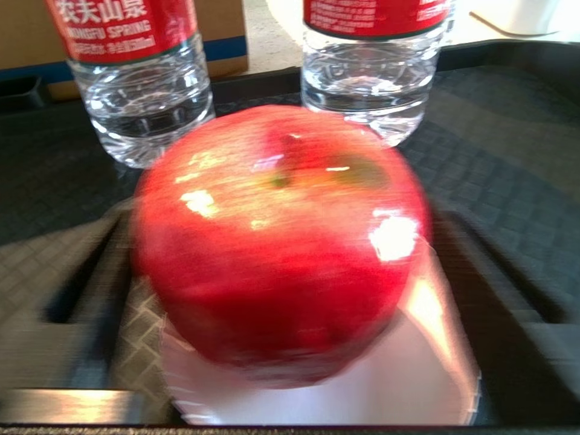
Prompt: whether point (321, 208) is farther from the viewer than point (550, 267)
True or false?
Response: False.

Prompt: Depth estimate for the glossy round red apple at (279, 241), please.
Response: 8.0 centimetres.

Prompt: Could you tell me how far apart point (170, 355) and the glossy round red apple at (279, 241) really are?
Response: 7.1 centimetres.

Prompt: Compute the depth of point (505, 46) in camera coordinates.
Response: 26.6 centimetres.

